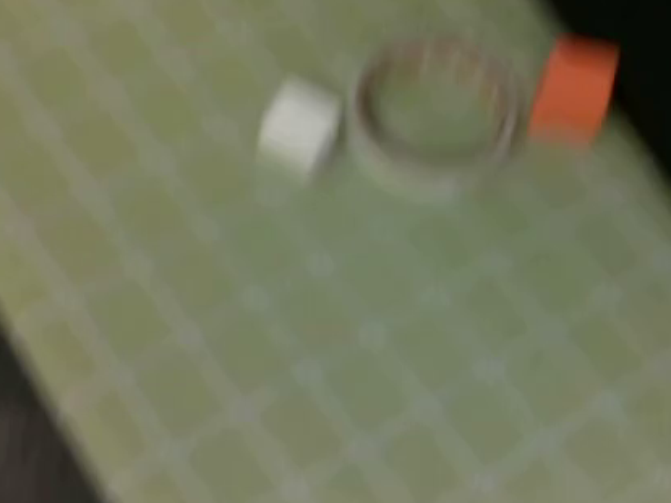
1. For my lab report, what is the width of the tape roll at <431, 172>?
Approximately 94 millimeters.
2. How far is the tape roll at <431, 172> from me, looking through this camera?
535 millimeters or so.
